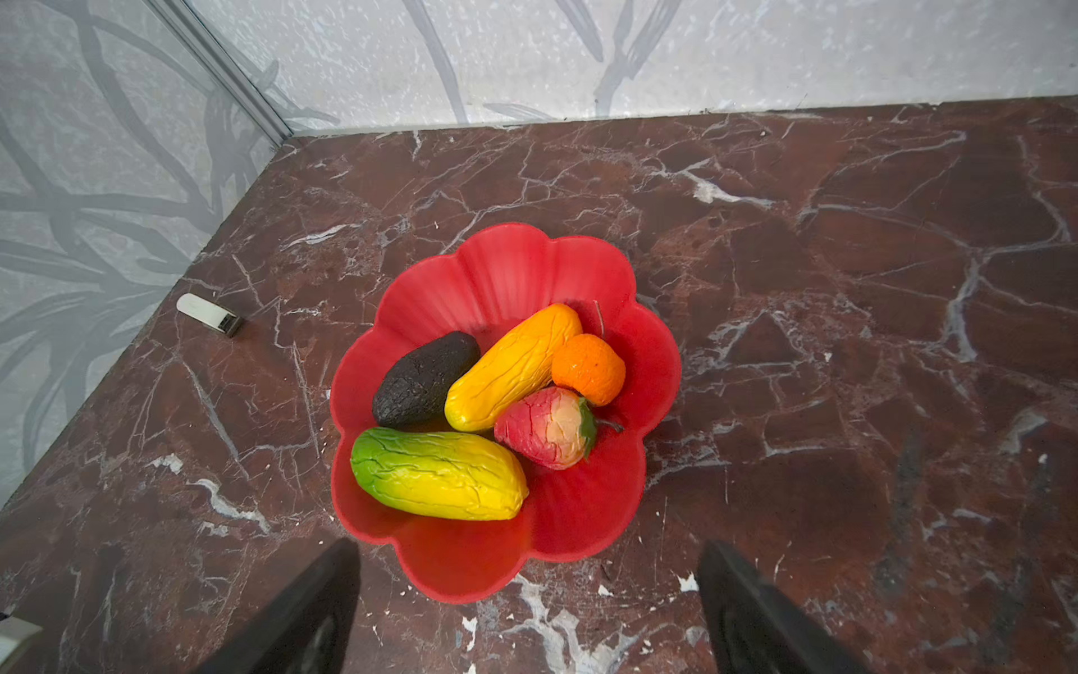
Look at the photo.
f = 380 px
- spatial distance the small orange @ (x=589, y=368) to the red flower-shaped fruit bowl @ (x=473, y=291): 14 centimetres
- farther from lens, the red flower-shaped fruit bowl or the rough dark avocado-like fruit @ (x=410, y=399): the red flower-shaped fruit bowl
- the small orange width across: 5 centimetres
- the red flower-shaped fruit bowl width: 25 centimetres
